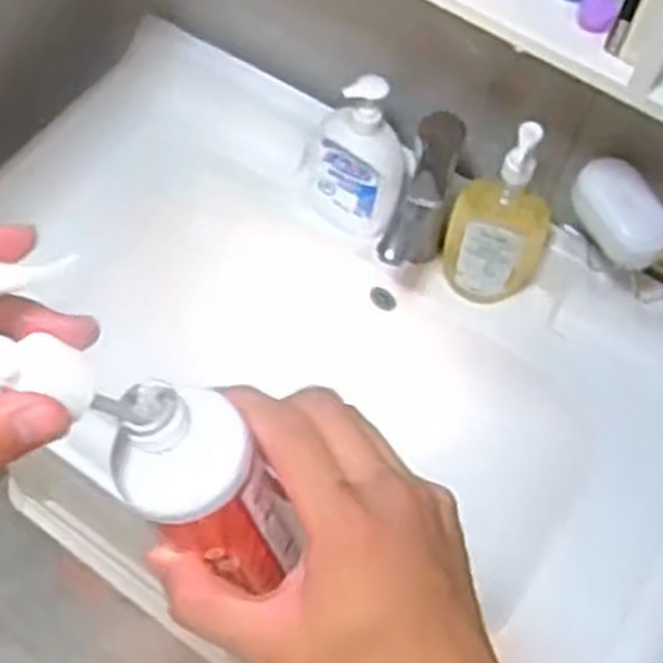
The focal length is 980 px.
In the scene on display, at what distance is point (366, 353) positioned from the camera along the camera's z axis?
3.643 feet

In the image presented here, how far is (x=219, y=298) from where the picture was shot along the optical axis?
114.1cm

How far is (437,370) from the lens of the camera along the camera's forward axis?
3.601 feet

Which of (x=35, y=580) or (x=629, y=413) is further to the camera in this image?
(x=35, y=580)

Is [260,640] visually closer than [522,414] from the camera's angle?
Yes

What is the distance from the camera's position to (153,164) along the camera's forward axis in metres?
1.133

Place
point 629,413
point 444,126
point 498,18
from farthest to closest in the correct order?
point 629,413 > point 444,126 > point 498,18

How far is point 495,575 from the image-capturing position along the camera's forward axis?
37.52 inches

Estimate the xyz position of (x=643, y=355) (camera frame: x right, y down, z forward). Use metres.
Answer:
(0.323, 0.025, 1.048)

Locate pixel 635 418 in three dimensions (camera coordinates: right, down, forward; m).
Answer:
(0.310, 0.089, 1.033)

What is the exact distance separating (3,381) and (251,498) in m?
0.116

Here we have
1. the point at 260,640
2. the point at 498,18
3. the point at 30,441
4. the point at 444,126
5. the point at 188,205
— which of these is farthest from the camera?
the point at 188,205

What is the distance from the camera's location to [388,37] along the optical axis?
3.516ft

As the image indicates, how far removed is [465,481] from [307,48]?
20.28 inches

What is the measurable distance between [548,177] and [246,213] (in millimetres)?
343

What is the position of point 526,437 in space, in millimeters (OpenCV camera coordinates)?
(205, 112, 1056)

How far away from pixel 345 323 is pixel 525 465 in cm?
25.1

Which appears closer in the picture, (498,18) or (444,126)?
(498,18)

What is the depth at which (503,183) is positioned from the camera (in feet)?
3.125

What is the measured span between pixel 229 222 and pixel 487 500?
0.429m

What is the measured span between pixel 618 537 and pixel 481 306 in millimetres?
288

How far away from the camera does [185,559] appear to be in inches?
14.94

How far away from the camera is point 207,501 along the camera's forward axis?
0.362 metres
